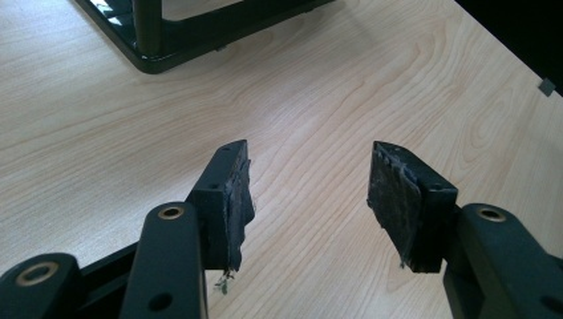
camera depth of the point at column 409, row 176 = 0.077 m
less depth (the point at column 106, row 227 vs the point at column 339, row 219) = the point at column 106, row 227
camera depth of the point at column 266, row 305 = 0.167 m
the point at column 84, row 235 depth value = 0.151 m
depth reading for the point at column 39, row 221 = 0.147 m
true distance the point at column 84, row 235 to the point at column 409, row 176 = 0.161 m
